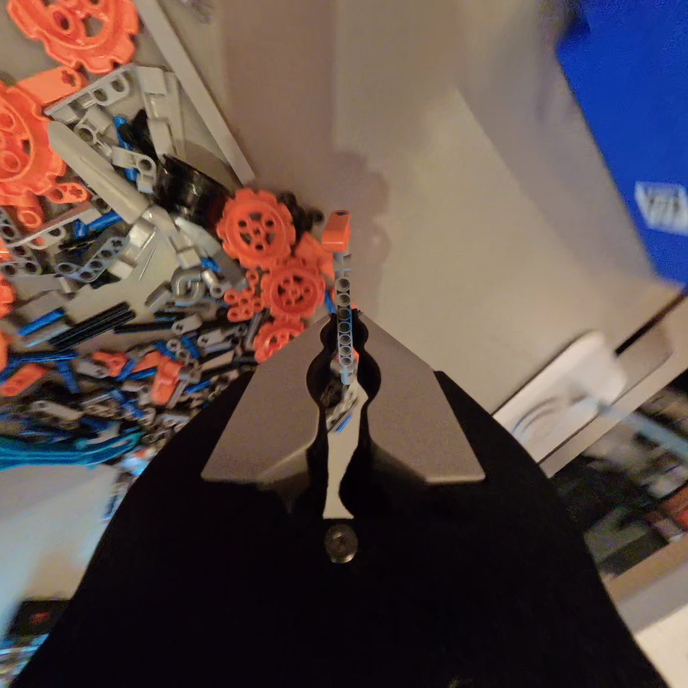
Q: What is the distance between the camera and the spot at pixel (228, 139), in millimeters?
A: 136 millimeters
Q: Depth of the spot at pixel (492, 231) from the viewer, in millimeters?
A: 210 millimeters
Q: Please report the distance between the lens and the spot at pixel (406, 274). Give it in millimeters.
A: 208 millimeters
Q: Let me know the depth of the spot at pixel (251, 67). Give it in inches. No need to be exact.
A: 5 inches
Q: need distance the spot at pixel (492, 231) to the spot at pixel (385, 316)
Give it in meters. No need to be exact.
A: 0.10 meters
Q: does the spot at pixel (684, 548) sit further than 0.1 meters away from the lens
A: yes
